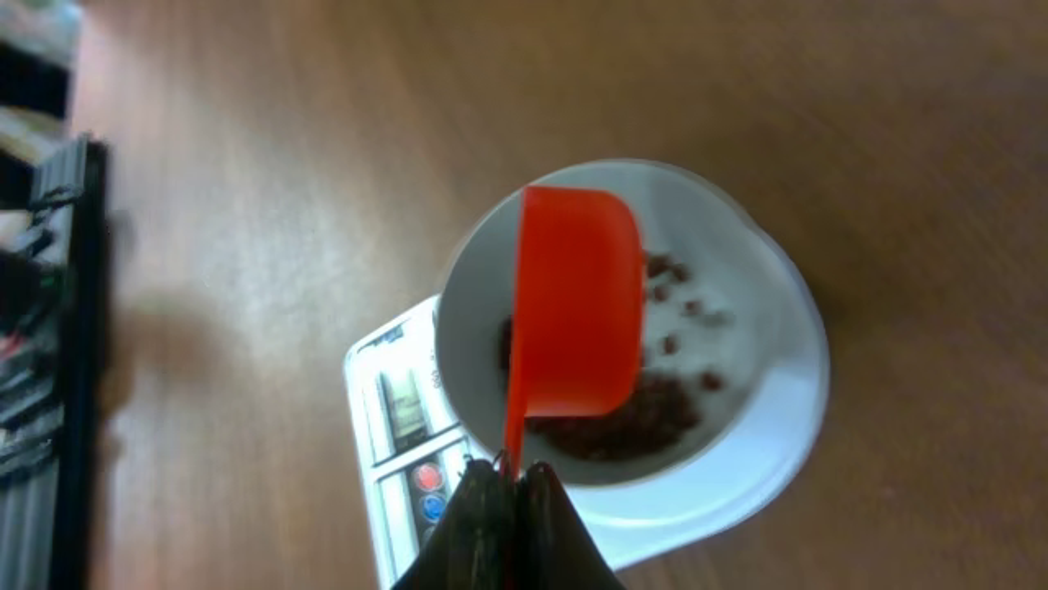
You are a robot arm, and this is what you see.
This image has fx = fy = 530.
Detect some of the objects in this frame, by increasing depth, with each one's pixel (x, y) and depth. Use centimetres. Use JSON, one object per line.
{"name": "white bowl", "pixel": [680, 213], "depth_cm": 20.3}
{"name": "brown bean", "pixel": [657, 264], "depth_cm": 22.5}
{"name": "white kitchen scale", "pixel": [413, 449], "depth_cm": 26.2}

